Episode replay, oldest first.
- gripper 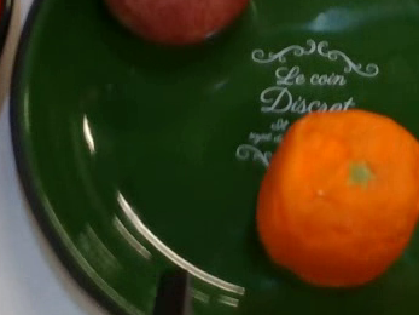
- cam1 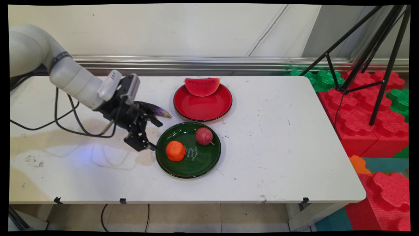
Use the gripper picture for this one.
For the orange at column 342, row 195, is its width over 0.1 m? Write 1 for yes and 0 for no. 0
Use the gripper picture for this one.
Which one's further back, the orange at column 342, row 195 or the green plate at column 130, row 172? green plate
